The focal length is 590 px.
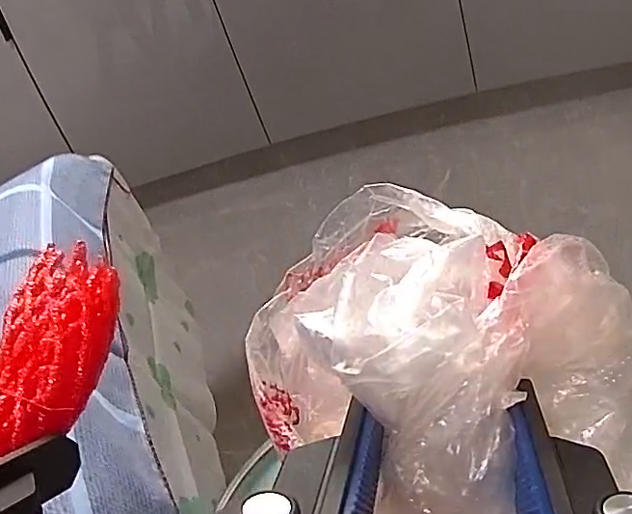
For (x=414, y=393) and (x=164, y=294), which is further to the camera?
(x=164, y=294)

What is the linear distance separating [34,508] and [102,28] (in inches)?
42.31

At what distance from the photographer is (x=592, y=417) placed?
4.27 inches

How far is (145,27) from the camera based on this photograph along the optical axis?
3.369 ft

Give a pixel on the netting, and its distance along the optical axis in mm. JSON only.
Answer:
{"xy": [49, 352], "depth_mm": 164}

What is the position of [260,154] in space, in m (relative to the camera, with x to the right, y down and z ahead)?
(-0.119, -0.210, 1.231)

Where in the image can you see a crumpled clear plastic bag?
[444, 313]

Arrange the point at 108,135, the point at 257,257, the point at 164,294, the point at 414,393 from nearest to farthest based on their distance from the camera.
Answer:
the point at 414,393 < the point at 164,294 < the point at 257,257 < the point at 108,135

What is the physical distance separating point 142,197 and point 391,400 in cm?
126.8

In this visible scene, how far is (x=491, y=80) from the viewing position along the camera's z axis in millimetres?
1082

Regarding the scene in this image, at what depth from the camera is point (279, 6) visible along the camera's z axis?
3.279 feet

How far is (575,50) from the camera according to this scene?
1021mm

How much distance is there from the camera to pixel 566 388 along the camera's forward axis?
0.353 ft

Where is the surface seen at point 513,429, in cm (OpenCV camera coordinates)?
(3.4, 3.1, 9.8)

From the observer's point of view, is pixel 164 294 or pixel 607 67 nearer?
pixel 164 294

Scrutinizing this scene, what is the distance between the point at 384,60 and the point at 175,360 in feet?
2.429

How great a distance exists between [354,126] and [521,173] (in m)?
0.352

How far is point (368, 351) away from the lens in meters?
0.107

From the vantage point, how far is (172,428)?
428 millimetres
